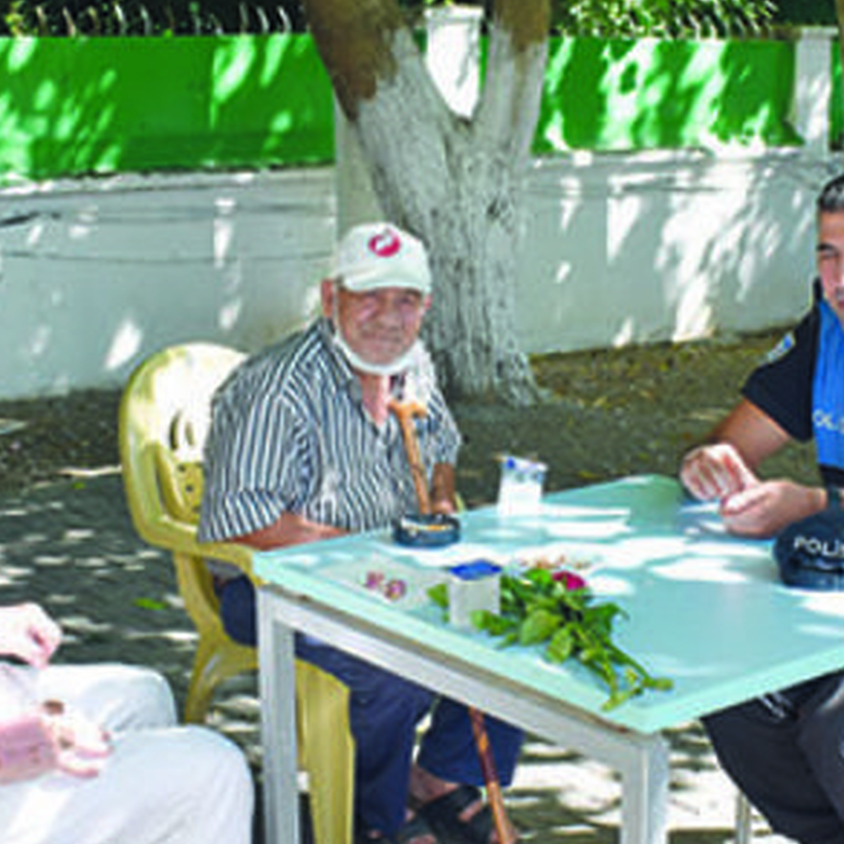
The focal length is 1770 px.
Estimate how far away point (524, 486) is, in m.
3.889
